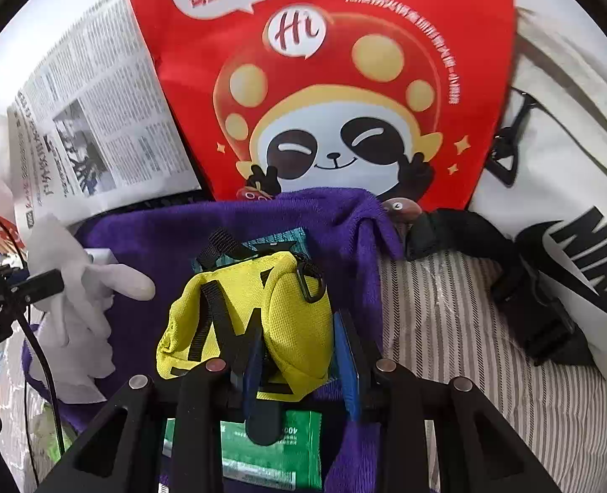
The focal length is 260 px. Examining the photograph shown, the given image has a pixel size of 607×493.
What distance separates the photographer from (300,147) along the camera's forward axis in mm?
165

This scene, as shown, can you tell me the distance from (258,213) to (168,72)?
130mm

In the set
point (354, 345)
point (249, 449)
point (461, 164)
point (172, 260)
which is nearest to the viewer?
point (354, 345)

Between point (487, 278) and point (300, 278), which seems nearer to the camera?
point (300, 278)

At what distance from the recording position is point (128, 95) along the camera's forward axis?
0.454 feet

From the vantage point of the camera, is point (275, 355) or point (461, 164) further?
point (461, 164)

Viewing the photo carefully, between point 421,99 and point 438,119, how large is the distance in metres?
0.02

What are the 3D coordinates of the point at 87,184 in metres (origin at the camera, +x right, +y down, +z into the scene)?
(-0.232, -0.068, 0.200)

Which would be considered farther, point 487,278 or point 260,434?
point 487,278

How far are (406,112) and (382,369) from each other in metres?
0.14

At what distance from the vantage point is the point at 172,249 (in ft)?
0.73

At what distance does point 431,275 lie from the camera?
182 millimetres

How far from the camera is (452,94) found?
115 mm

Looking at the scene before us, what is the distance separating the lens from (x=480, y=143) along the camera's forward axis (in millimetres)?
136

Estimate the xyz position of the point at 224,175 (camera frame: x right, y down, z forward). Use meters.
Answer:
(-0.064, -0.058, 0.197)

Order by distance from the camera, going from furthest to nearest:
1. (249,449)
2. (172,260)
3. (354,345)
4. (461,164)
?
(172,260)
(461,164)
(249,449)
(354,345)

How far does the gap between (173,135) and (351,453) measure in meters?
0.24

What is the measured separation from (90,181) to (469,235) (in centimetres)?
36.7

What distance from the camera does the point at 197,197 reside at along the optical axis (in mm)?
220

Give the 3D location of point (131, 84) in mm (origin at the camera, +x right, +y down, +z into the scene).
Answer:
(-128, -122, 132)

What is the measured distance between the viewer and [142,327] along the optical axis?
0.18 metres

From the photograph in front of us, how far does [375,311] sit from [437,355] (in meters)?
0.06

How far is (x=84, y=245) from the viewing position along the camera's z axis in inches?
9.08
